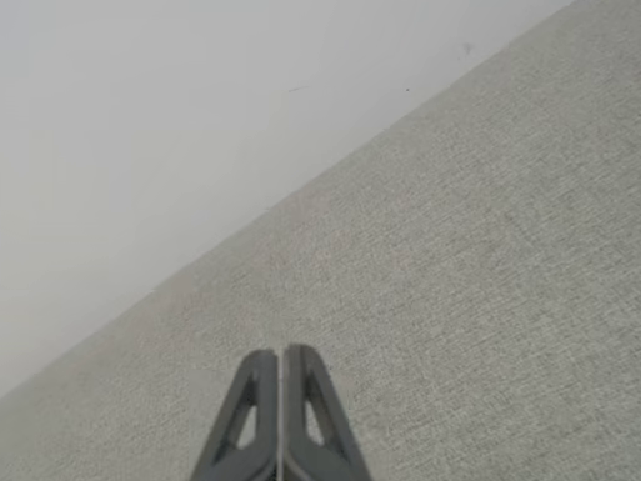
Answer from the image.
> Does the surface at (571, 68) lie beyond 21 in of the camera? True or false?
false
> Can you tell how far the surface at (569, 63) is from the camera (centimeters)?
About 35.5 cm from the camera.
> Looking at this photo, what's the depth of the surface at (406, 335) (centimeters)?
That's 25.6 cm.
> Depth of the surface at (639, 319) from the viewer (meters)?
I'd say 0.205 m.
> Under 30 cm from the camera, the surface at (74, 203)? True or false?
false
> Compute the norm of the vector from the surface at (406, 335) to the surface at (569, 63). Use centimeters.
They're about 19.7 cm apart.
